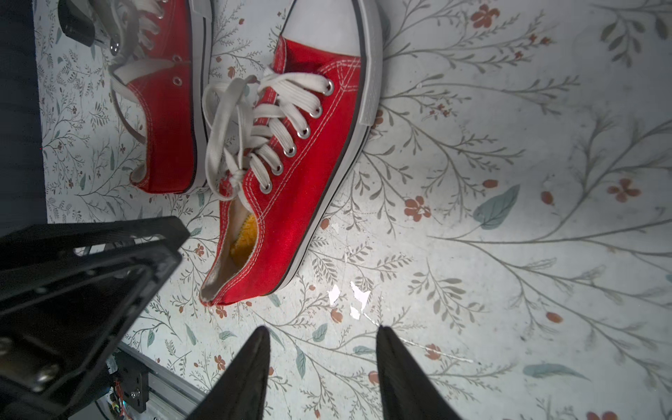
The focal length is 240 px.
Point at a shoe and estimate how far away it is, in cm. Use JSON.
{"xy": [304, 130], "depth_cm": 16.4}
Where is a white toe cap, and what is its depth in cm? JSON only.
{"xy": [320, 25], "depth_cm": 16.7}
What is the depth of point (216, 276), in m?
0.192
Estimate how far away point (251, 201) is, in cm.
16.8
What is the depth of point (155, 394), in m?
0.365
